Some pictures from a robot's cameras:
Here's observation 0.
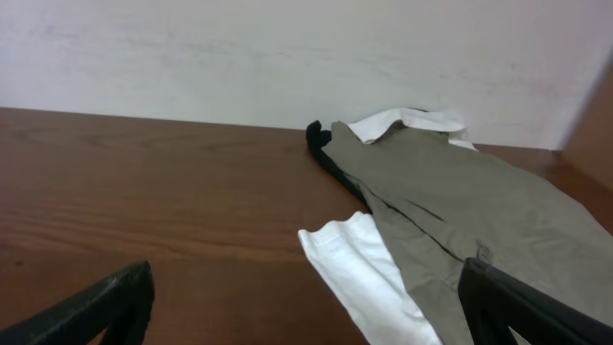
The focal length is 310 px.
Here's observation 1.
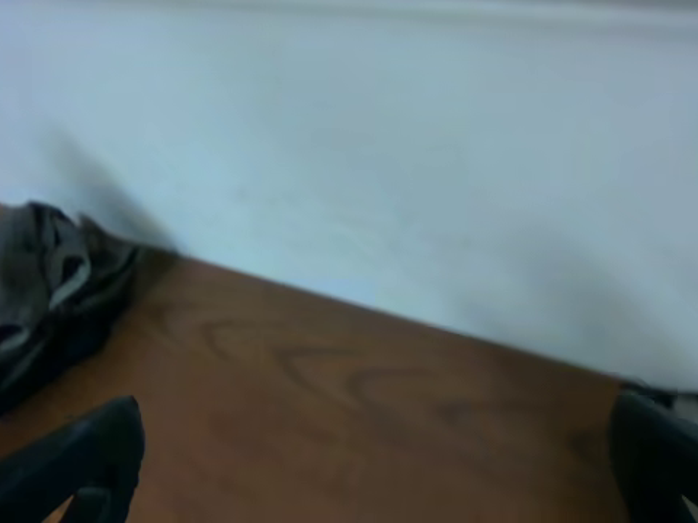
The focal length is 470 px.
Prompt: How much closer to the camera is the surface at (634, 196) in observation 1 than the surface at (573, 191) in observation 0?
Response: 14.0 centimeters

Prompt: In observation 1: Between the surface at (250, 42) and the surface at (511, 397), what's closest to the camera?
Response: The surface at (250, 42)

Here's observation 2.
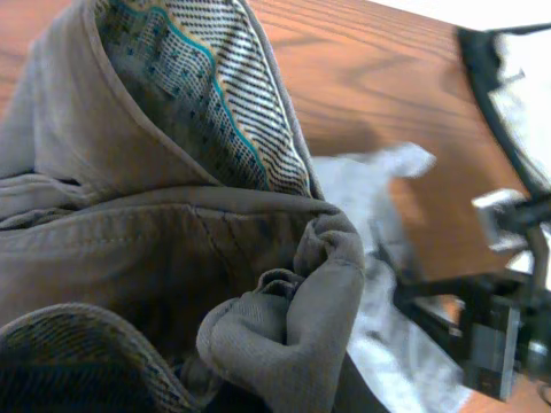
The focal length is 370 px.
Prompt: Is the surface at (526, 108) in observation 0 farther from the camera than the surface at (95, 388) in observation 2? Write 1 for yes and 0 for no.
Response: 1

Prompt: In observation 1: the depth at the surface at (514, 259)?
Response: 45.8 centimeters

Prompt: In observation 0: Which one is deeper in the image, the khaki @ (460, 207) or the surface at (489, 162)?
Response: The surface at (489, 162)

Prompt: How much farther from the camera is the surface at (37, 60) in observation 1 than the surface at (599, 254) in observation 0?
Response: 23.1 centimeters

